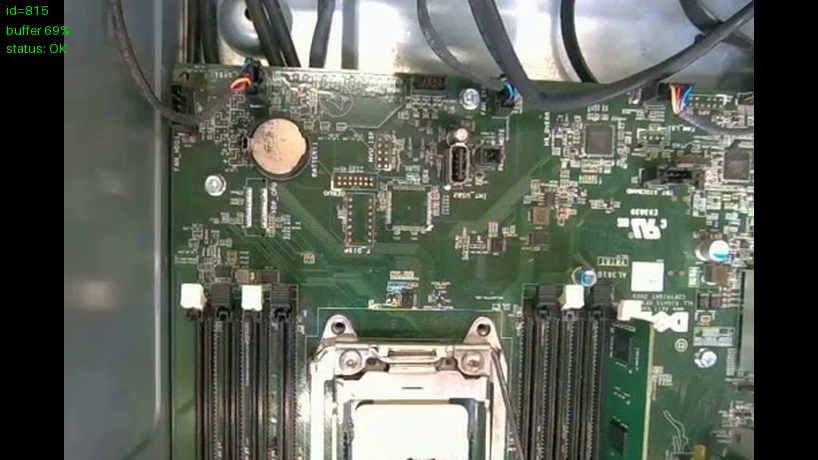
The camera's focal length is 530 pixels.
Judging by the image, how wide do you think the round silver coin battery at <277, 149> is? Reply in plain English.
I'd say 20 millimeters.

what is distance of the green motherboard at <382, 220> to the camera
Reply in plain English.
The depth is 206 millimeters.

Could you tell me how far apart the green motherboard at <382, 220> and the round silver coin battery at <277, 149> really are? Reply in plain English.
Roughly 47 millimeters.

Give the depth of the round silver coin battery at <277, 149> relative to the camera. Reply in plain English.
195 millimeters or so.

